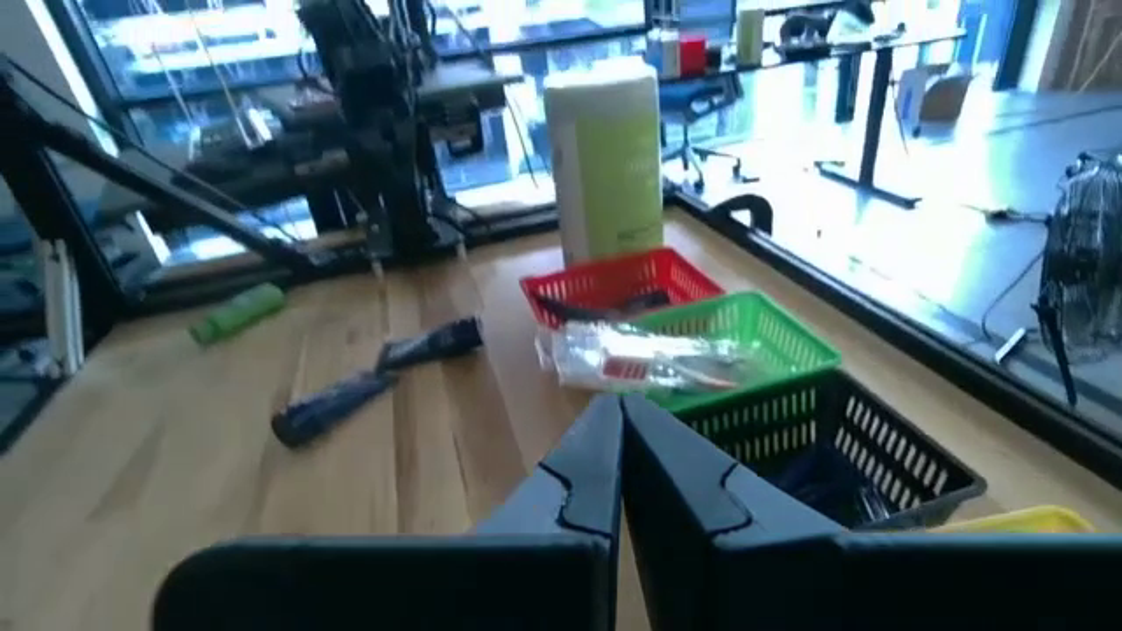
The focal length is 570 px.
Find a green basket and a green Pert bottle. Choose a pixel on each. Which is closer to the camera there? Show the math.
Green basket: pixel (742, 318), depth: about 45.5 cm
Green Pert bottle: pixel (258, 300), depth: about 63.0 cm
Compare the depths: 45.5 < 63.0
Closer: green basket
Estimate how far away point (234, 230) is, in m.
0.660
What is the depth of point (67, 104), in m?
0.599
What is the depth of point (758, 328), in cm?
45.0
